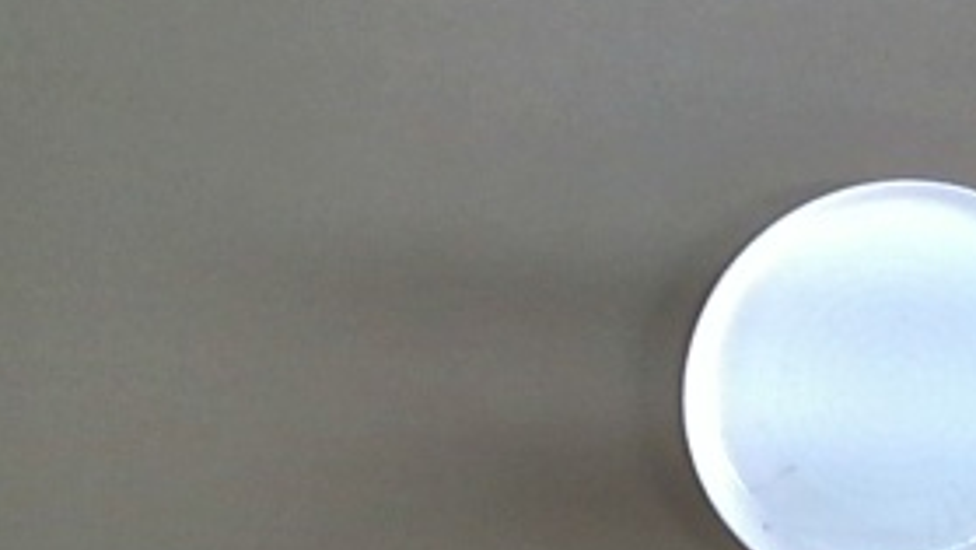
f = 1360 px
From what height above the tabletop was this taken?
roughly 58.0 cm
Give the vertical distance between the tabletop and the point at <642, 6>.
roughly 0.0 cm
